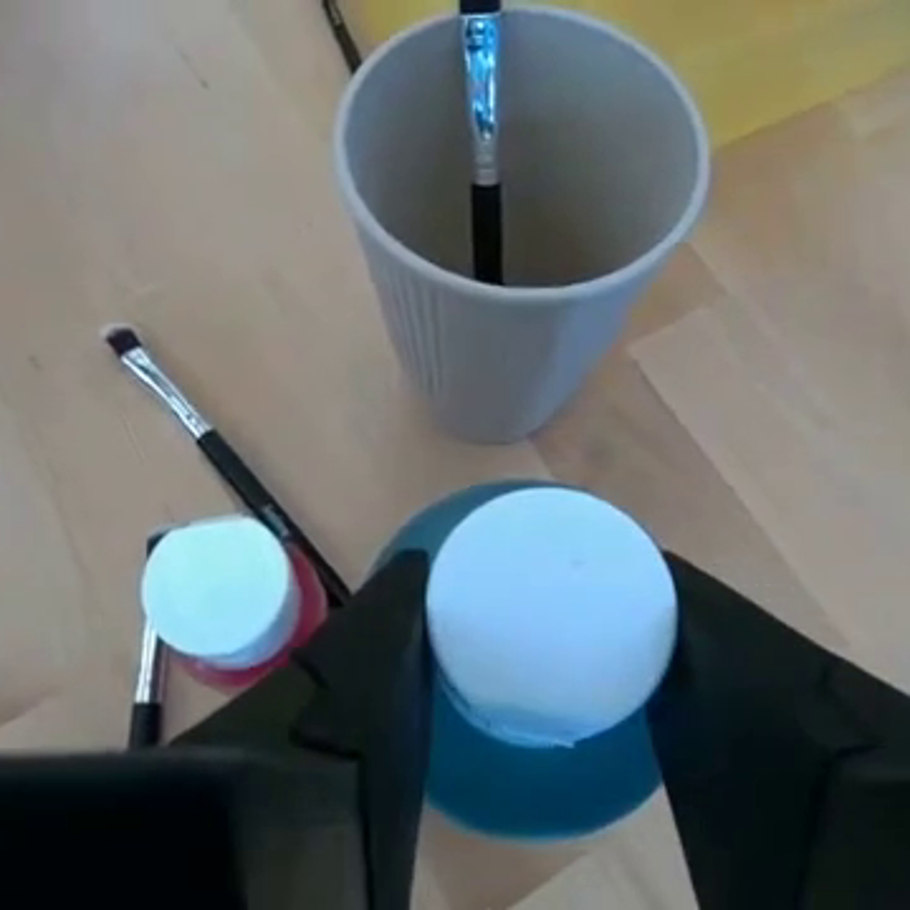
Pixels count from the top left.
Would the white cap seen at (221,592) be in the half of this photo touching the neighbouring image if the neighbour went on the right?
No.
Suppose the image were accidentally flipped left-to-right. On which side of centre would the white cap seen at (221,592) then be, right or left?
Right.
